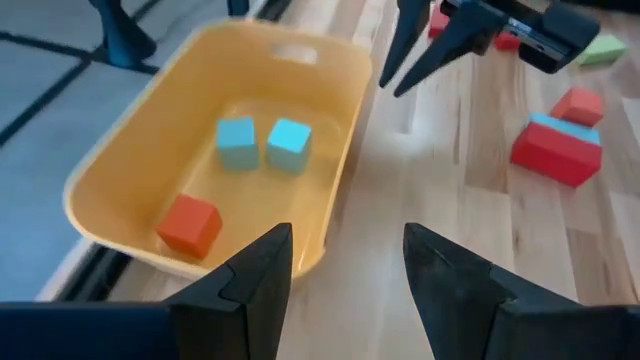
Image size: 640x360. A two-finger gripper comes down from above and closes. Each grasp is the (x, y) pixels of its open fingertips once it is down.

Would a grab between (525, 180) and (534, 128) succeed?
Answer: Yes

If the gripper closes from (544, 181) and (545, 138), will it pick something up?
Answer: Yes

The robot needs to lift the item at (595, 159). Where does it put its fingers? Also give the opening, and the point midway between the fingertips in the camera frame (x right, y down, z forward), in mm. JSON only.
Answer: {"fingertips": [[507, 169], [520, 125]], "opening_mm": 64, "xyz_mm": [181, -34, 303]}

